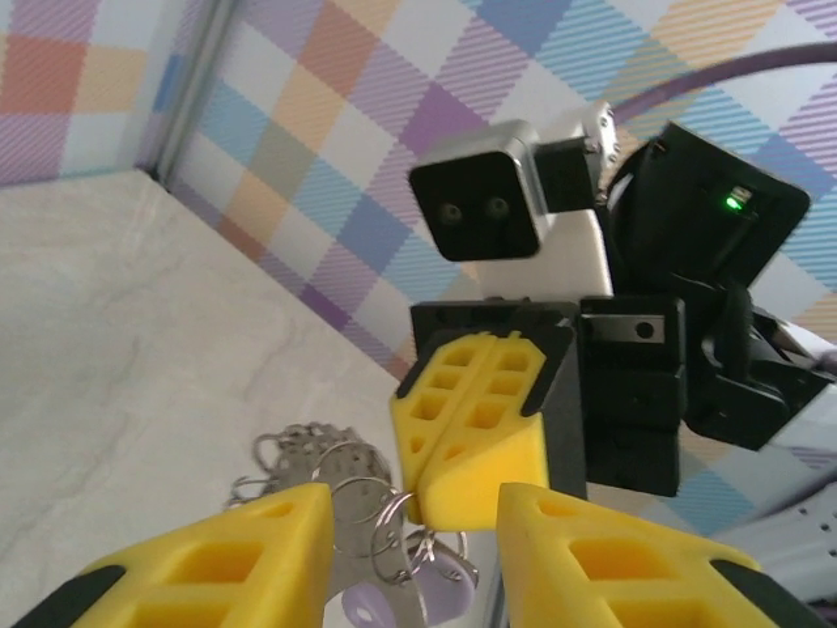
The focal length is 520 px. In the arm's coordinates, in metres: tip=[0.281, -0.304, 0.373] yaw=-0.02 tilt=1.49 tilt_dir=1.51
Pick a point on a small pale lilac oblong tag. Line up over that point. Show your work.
Small pale lilac oblong tag: at (438, 585)
Spot straight below the gripper: below the image
Offset right in the image: about 0.037 m
Offset up in the image: about 0.022 m
Image right, in the arm's axes = (cos(yaw), sin(yaw)) = (cos(-0.02), sin(-0.02)) = (1.000, -0.020)
Image up, in the arm's axes = (-sin(yaw), cos(yaw)) = (0.020, 1.000)
Move = offset right * image right + offset up * image up = 0.037 * (1.000, -0.020) + 0.022 * (0.020, 1.000) = (0.037, 0.021) m
New position = tip + move = (0.281, -0.304) + (0.037, 0.021) = (0.318, -0.283) m
Distance to move = sqrt(0.037^2 + 0.021^2) = 0.043 m
Lined up before the move (within 0.02 m)? 0.043 >= 0.02, so no
